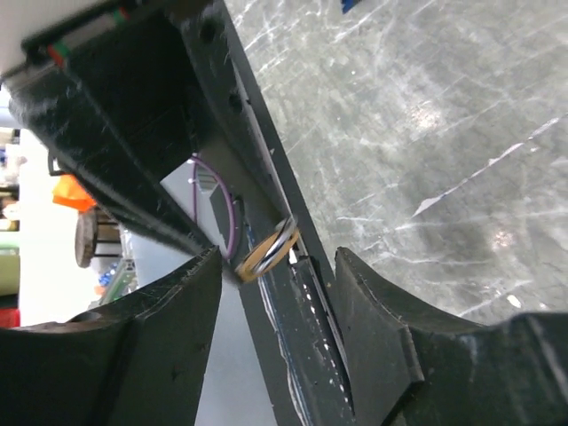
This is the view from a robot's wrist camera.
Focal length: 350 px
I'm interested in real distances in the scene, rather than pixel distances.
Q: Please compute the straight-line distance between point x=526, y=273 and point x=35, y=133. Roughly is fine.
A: 10 in
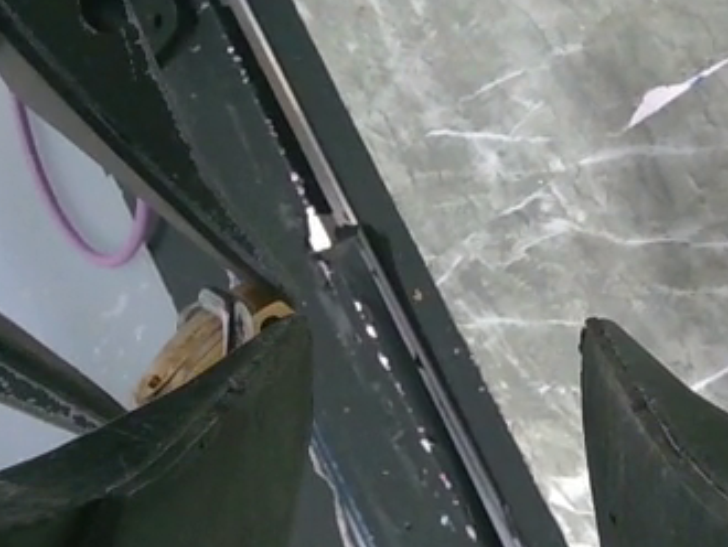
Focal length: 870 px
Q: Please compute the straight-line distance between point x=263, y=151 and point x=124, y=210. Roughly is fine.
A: 5 in
